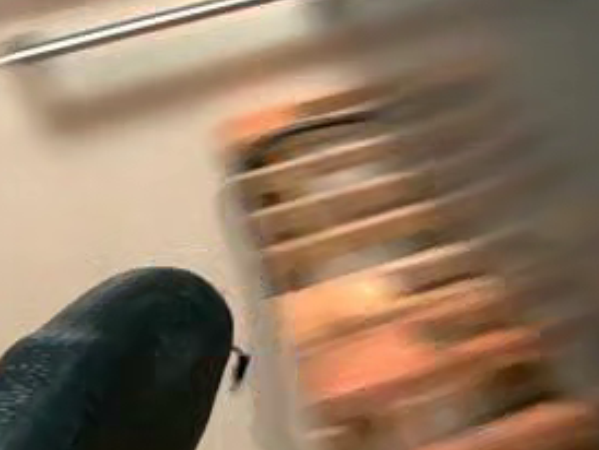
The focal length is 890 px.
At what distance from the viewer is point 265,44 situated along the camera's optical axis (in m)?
0.57

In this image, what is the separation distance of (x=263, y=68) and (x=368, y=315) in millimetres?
246

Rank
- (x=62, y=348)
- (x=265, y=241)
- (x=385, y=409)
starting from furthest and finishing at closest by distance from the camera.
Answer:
(x=265, y=241), (x=385, y=409), (x=62, y=348)

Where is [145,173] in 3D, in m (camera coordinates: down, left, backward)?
(-0.033, 0.097, -0.596)

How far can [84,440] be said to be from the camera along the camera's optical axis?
0.229ft

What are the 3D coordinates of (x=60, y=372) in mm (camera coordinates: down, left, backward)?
(12, 19, -74)

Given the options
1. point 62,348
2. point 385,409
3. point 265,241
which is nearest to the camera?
point 62,348

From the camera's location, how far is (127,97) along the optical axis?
57.0 centimetres

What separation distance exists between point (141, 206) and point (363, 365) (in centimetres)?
29.3

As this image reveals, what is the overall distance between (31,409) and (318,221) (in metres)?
0.40

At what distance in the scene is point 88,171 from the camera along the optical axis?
588 mm

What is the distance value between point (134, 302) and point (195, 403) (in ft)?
0.04

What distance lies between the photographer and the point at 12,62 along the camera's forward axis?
540 mm

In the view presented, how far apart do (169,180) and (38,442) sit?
1.768ft

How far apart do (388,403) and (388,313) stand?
0.161 ft

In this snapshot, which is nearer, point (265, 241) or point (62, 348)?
point (62, 348)

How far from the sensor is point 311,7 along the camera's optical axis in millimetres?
565

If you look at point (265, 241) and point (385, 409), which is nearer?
point (385, 409)

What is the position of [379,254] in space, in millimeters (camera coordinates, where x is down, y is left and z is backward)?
(15, -40, -433)

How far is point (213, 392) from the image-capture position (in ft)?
0.33

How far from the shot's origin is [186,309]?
3.76 inches

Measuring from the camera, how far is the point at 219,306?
0.10 metres
